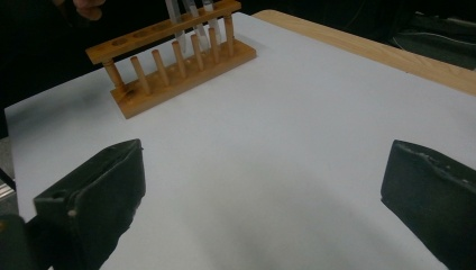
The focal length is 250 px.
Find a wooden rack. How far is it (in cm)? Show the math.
Pixel: (137, 95)
Endpoints: (112, 81), (232, 35)
Size in pixels = √((232 − 112)² + (81 − 35)²) = 129 px
Actual size ≈ 20.3 cm
Distance from the camera = focal length × actual size / size in pixels = 250 × 20.3 / 129 = 39.3 cm
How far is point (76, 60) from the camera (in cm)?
48.2
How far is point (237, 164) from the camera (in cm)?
27.4
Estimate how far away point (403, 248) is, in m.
0.20
